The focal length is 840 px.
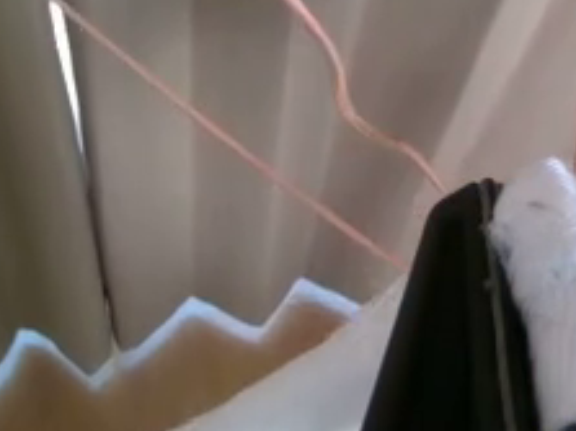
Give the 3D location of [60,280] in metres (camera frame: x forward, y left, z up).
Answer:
(1.094, 0.273, -0.081)

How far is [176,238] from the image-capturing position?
42.12 inches

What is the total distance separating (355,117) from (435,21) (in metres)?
0.160

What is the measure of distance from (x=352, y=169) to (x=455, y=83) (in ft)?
0.613

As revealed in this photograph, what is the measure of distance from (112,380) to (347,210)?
47.9 cm

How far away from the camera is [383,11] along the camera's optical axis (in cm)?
77.7

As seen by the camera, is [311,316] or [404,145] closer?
[404,145]

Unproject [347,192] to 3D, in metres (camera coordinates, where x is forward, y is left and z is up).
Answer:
(1.052, -0.076, 0.029)

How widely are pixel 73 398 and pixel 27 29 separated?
70.7 centimetres

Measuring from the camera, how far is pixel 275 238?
1111 millimetres

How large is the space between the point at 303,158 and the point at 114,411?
21.64 inches

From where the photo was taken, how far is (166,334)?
135.9cm

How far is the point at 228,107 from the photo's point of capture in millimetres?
859

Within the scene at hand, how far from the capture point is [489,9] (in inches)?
30.53

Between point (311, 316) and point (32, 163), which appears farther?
point (311, 316)

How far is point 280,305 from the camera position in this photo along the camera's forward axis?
131.1cm

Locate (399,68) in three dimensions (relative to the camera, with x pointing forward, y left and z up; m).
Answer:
(0.849, -0.114, 0.150)

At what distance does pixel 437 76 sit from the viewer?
2.836 ft

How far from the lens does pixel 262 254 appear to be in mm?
1138

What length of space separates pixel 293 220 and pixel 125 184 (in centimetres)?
23.0
